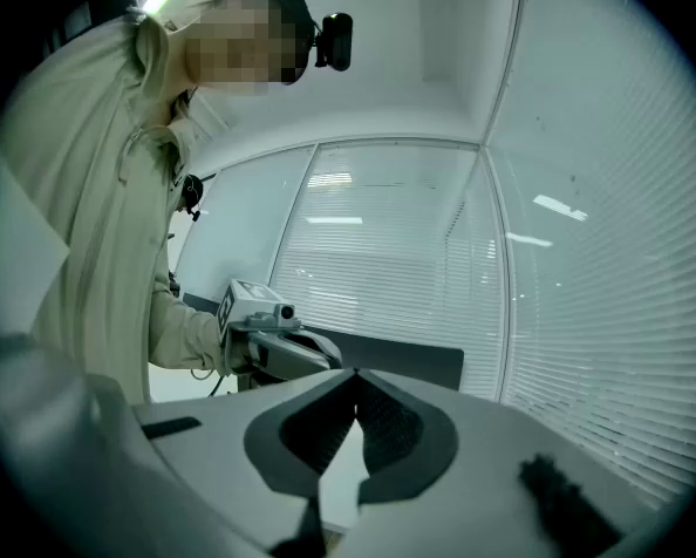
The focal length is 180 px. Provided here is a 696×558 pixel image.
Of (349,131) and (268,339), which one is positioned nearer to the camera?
(268,339)

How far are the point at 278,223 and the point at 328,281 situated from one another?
0.539 m

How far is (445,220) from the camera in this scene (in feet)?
2.689

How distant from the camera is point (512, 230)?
26.43 inches

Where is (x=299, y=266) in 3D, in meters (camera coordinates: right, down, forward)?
(-0.261, -0.066, 0.933)

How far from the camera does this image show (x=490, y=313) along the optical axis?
0.666 metres

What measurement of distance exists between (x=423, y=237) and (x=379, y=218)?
0.253 m

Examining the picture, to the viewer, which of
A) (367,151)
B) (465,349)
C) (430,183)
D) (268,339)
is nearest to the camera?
(268,339)

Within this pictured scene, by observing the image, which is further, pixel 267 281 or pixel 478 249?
pixel 267 281

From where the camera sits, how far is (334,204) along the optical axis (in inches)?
38.99

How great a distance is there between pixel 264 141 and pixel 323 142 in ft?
2.383

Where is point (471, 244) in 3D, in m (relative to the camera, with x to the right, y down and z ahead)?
(0.617, -0.174, 0.763)

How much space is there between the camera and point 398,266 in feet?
2.669

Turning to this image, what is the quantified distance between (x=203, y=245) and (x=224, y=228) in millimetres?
262

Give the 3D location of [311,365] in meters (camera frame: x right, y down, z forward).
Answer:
(-0.032, 0.073, 0.140)

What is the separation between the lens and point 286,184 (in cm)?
115.1

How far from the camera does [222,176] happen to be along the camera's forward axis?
144.9cm

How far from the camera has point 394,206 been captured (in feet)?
2.955

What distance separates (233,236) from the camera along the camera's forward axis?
45.28 inches

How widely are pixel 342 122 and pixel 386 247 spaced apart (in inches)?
47.90

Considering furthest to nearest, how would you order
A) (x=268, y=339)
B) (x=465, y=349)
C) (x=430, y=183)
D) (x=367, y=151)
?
(x=367, y=151)
(x=430, y=183)
(x=465, y=349)
(x=268, y=339)

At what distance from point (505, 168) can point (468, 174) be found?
23.2cm

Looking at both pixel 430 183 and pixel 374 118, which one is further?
pixel 374 118
